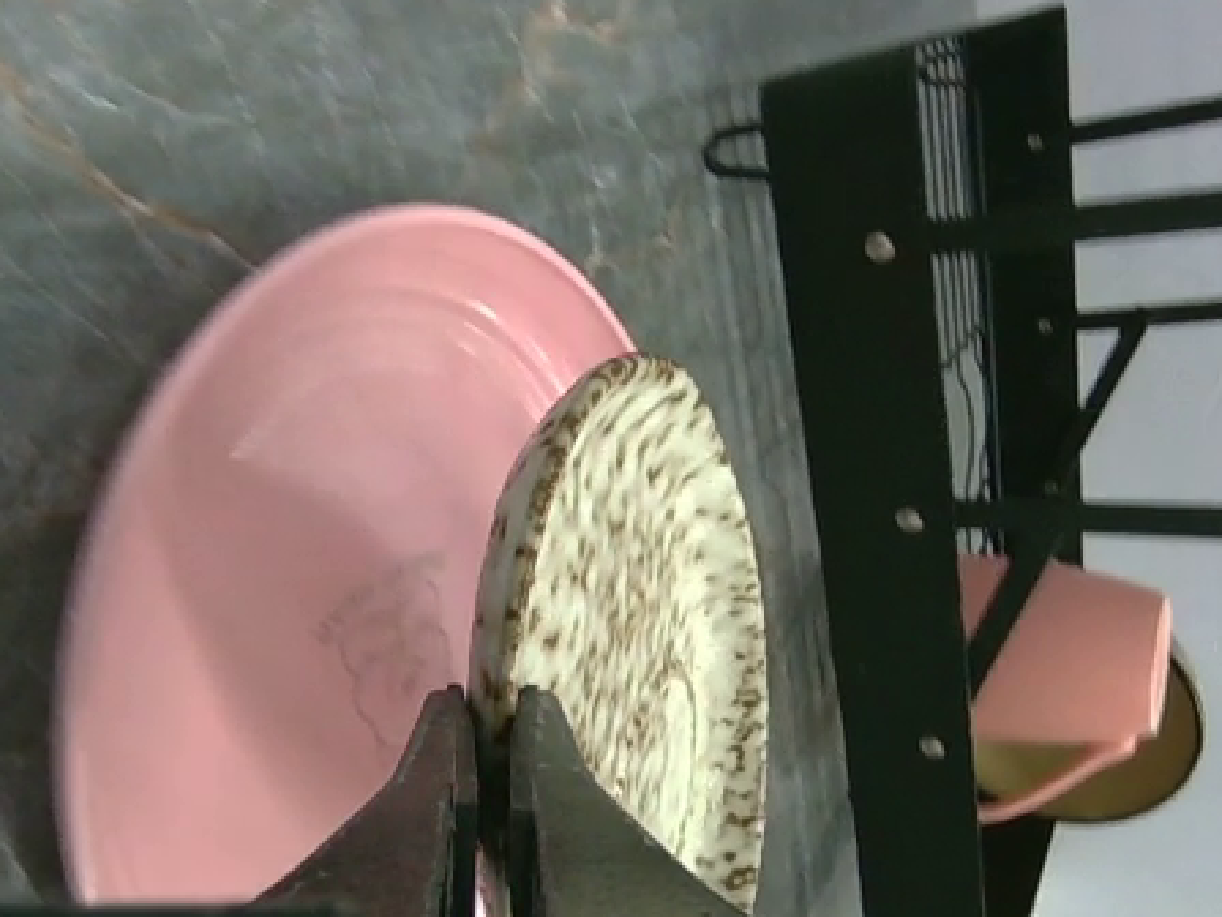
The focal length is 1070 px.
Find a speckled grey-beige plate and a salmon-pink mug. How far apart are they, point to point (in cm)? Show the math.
Speckled grey-beige plate: pixel (620, 596), depth ~ 18.8 cm
Salmon-pink mug: pixel (1070, 700), depth ~ 43.0 cm
Difference across the image ~ 21.2 cm
Depth difference = 43.0 - 18.8 = 24.2 cm
Straight-line distance = sqrt(difference across the image**2 + depth difference**2) = sqrt(21.2**2 + 24.2**2) = 32.2 cm
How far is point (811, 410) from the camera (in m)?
0.380
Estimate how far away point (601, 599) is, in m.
0.179
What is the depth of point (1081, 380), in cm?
60.5
